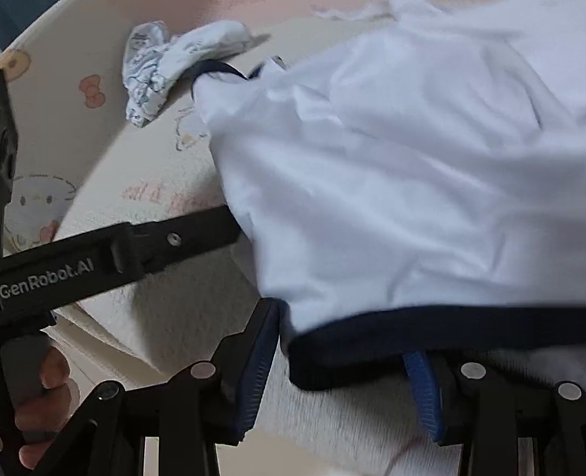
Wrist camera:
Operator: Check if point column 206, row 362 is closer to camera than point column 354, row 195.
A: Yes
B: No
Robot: A: Yes
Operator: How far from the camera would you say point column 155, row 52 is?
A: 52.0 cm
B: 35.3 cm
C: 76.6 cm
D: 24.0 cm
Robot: B: 35.3 cm
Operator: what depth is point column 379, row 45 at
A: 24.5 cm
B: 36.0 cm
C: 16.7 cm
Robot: C: 16.7 cm
